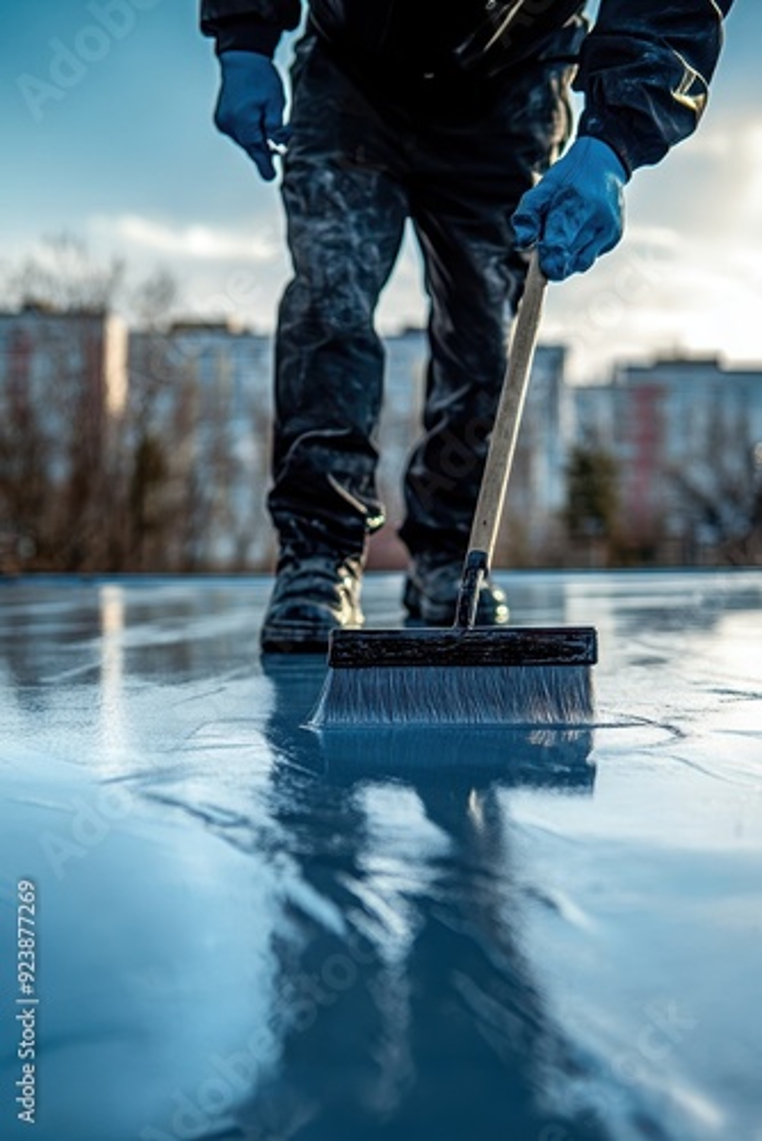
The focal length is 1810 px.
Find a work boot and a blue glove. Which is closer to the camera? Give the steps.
Work boot: at (446, 589), depth ≈ 345.7 cm
Blue glove: at (573, 211), depth ≈ 252.3 cm
Comparison: 252.3 < 345.7
Closer: blue glove
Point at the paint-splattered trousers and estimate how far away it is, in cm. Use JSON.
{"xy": [352, 270], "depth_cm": 310.8}
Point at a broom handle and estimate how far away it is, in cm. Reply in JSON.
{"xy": [503, 441], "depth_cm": 256.6}
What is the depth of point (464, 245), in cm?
336.3
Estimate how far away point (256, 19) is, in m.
3.09
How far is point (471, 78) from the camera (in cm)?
321.2
